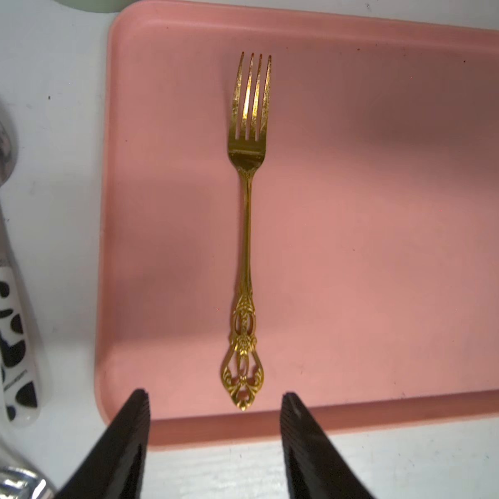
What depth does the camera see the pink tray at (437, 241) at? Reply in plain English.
The pink tray lies at roughly 0.203 m from the camera.

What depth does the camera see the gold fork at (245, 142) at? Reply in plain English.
The gold fork lies at roughly 0.193 m from the camera.

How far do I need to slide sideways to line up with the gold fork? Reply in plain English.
I need to move sideways to line up with the gold fork, and the move is 0.019 m right.

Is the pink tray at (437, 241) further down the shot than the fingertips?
No.

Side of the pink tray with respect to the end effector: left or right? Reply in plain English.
The pink tray is positioned to the gripper's right.

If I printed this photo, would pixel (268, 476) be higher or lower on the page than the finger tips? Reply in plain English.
In the photo, pixel (268, 476) appears lower than the finger tips.

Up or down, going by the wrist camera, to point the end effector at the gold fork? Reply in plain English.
As shown by the wrist cam, the gripper reaches the gold fork in aim by moving up.

